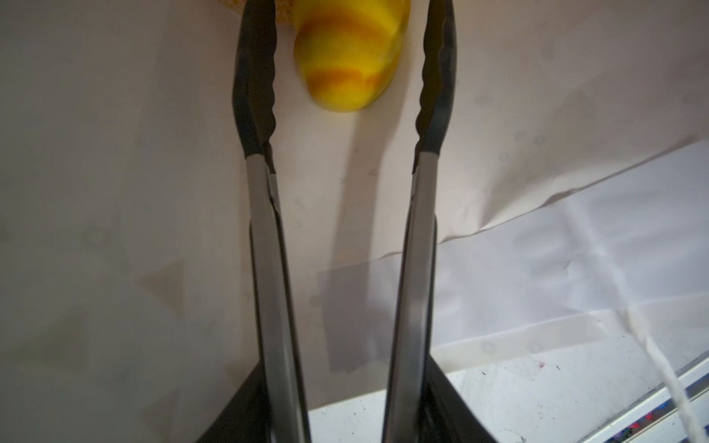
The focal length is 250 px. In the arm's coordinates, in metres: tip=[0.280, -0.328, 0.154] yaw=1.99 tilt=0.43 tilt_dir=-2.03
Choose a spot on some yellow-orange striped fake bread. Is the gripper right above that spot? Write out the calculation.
Yellow-orange striped fake bread: at (349, 57)
Where the gripper would land: (387, 258)
Error right in the image ≈ -0.020 m
Error up in the image ≈ 0.134 m
Image right, in the arm's axes = (cos(yaw), sin(yaw)) = (cos(1.99), sin(1.99)) = (-0.407, 0.913)
Image up, in the arm's axes = (-sin(yaw), cos(yaw)) = (-0.913, -0.407)
Move = error right · image right + error up · image up = -0.020 · (-0.407, 0.913) + 0.134 · (-0.913, -0.407) = (-0.114, -0.073) m
New position = tip + move = (0.280, -0.328) + (-0.114, -0.073) = (0.166, -0.401) m
Distance to move = √((-0.114)² + (-0.073)²) = 0.135 m
Lined up (within 0.02 m)? 0.135 ≥ 0.02, so no
